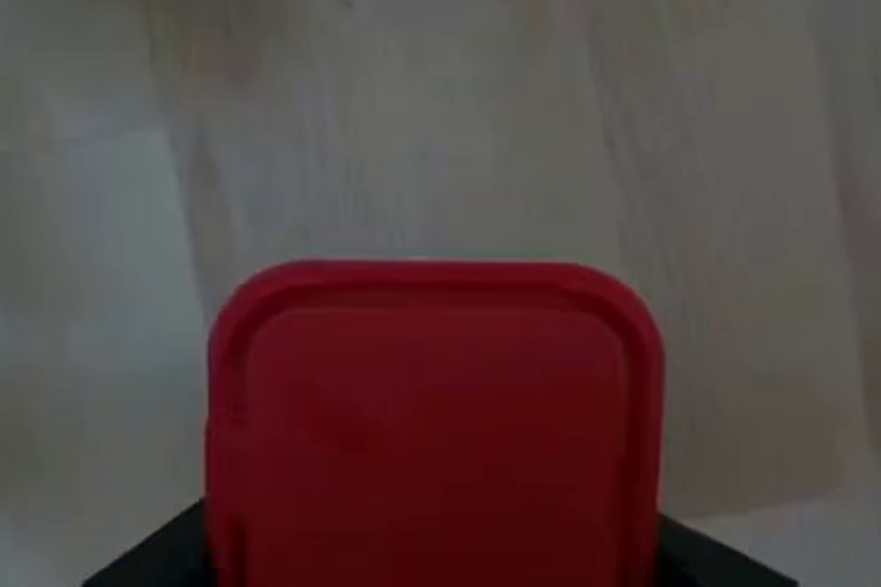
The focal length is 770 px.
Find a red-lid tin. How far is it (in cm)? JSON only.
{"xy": [432, 519], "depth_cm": 7.9}
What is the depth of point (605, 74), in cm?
15.2
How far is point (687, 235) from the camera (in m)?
0.153
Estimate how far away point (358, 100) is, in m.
0.155
